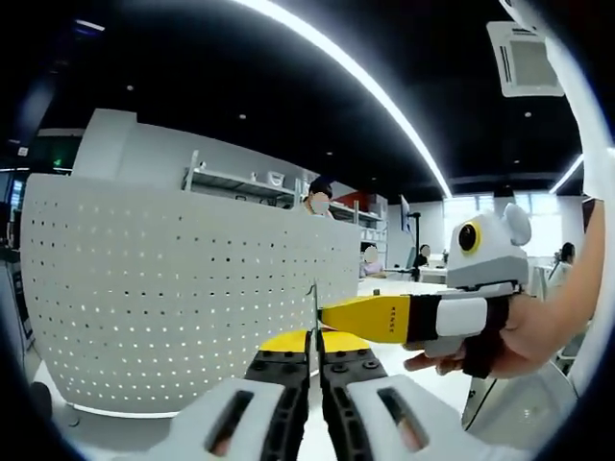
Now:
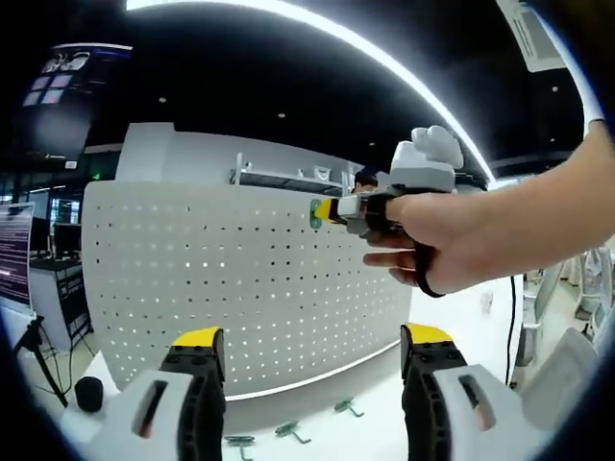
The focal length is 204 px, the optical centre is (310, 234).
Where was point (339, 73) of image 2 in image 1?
[307, 79]
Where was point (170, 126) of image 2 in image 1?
[133, 116]
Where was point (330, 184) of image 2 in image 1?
[282, 191]
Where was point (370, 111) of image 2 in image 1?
[332, 121]
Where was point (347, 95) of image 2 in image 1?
[311, 102]
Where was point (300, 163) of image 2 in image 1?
[254, 167]
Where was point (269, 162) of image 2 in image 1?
[224, 164]
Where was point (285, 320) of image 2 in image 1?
[219, 338]
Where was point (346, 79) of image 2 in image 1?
[313, 86]
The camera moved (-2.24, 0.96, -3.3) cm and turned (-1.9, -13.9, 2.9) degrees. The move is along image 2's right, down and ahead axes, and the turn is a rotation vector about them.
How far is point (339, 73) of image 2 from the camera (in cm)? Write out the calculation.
Same point in image 1: (307, 79)
Lens distortion: too large to triangulate
Estimated depth ≈ 168.4 cm
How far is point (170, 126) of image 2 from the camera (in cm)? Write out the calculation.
Same point in image 1: (133, 116)
Lens distortion: too large to triangulate
Estimated depth ≈ 199.1 cm
